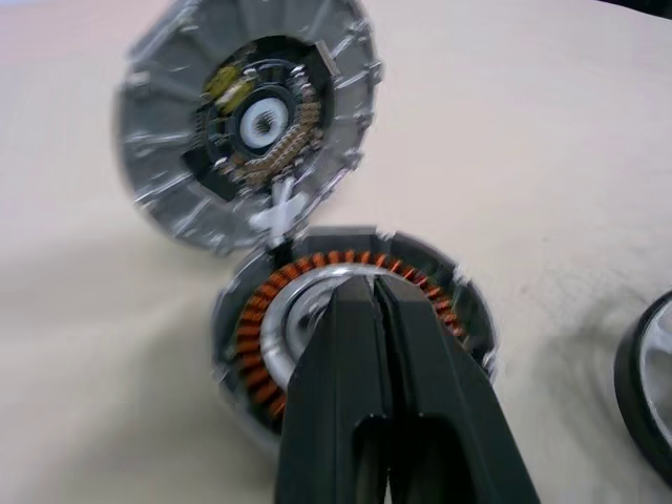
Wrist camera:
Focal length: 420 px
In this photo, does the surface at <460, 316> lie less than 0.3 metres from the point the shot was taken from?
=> yep
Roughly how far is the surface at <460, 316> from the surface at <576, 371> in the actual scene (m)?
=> About 0.059 metres apart.
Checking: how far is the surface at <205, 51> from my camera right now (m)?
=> The surface at <205, 51> sits about 0.104 metres away.
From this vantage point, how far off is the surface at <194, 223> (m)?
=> 0.130 metres or so.
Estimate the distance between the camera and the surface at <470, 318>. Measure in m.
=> Its depth is about 0.142 metres.
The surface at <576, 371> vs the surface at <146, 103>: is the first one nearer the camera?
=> nope
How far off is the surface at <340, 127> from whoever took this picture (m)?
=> It's 0.153 metres away.
